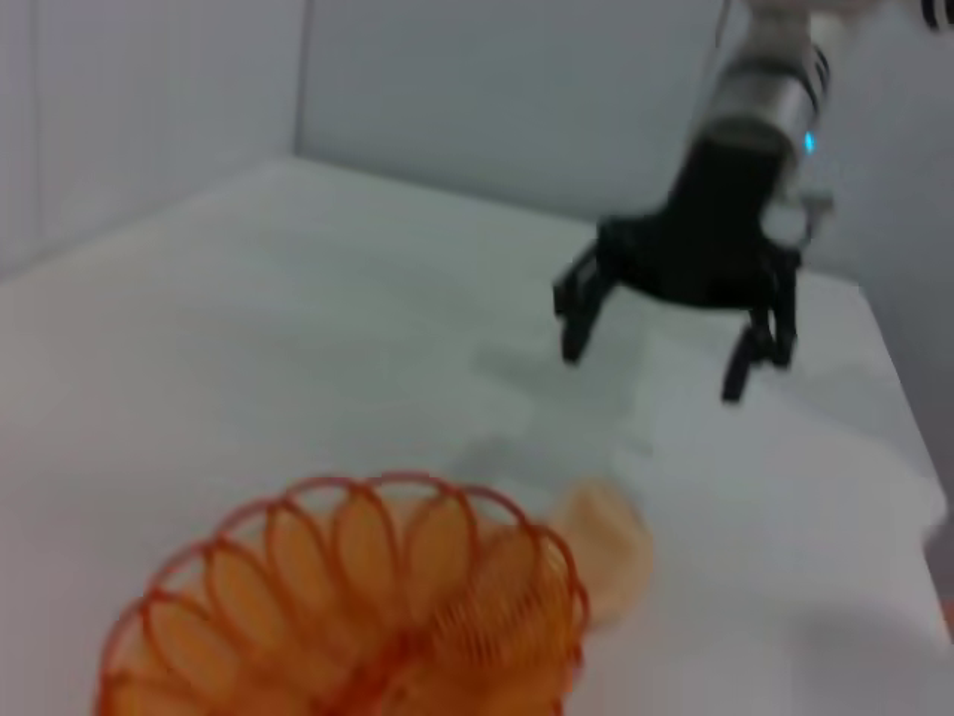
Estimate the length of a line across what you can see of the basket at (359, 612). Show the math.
Actual size ≈ 15.7 cm
Opposite edges: (143, 594), (586, 594)
Apparent size = 586 − 143 = 443 px
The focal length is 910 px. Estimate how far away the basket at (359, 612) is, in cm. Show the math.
Depth = focal length × actual size ÷ apparent size = 910 × 15.7 ÷ 443 = 32.3 cm
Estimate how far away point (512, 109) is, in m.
0.89
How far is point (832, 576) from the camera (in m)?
0.45
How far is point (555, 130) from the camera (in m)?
0.89
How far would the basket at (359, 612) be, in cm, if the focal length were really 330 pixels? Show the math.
Depth = focal length × actual size ÷ apparent size = 330 × 15.7 ÷ 443 = 11.7 cm
